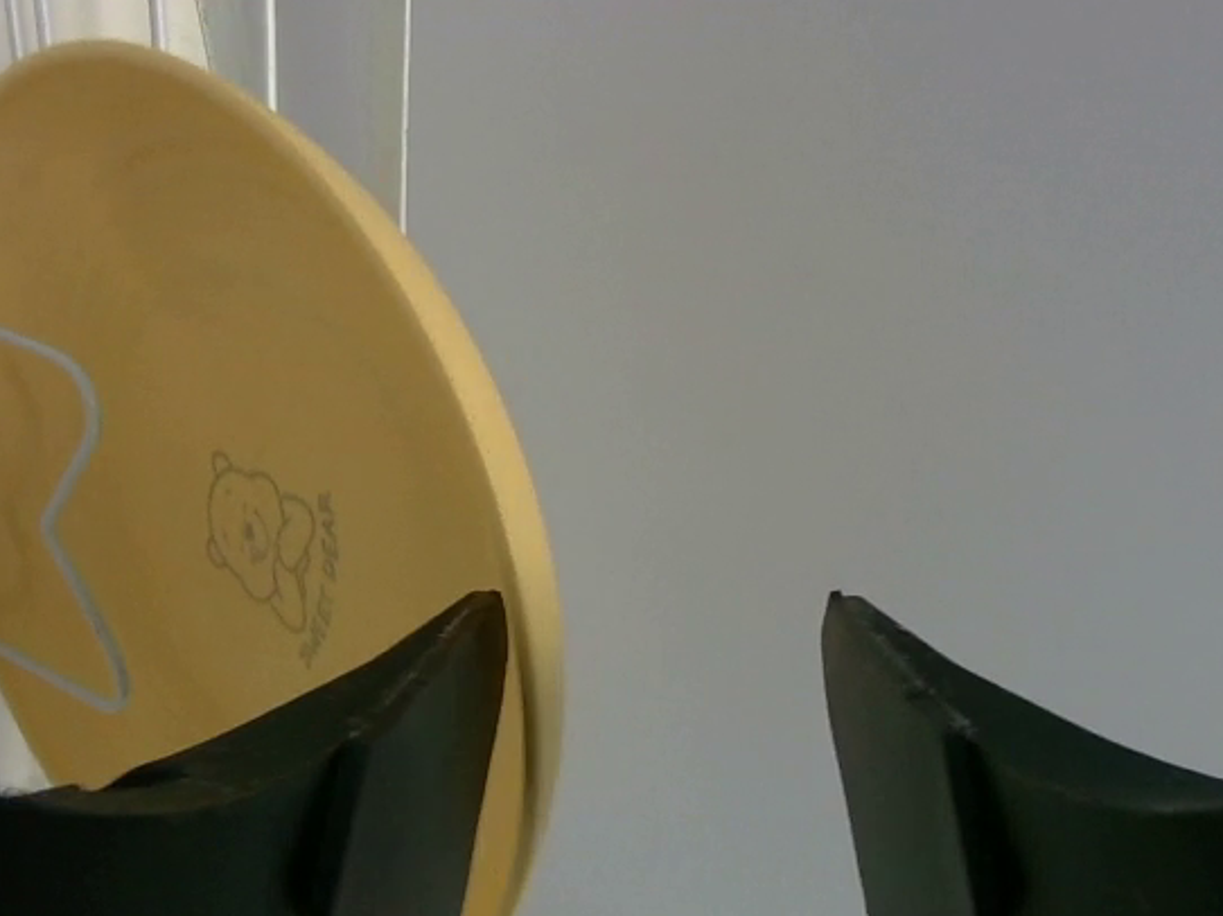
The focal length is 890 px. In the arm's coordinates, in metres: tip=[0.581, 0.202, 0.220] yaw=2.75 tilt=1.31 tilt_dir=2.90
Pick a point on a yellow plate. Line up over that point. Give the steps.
Yellow plate: pixel (217, 465)
Going straight down, the gripper lands at: (446, 568)
Offset right in the picture ≈ 0.014 m (as if seen from straight overhead; perspective puts the point's pixel left of the landing spot)
Offset up in the picture ≈ -0.001 m
Picture right, in the arm's axes = (cos(yaw), sin(yaw)) = (cos(2.75), sin(2.75)) = (-0.924, 0.382)
Picture up, in the arm's axes = (-sin(yaw), cos(yaw)) = (-0.382, -0.924)
Move = offset right × picture right + offset up × picture up = 0.014 × (-0.924, 0.382) + (-0.001) × (-0.382, -0.924) = (-0.013, 0.006) m
New position = tip + move = (0.581, 0.202) + (-0.013, 0.006) = (0.568, 0.208) m
Distance to move = √((-0.013)² + 0.006²) = 0.014 m
Already lined up (within 0.02 m)? 0.014 < 0.02, so yes
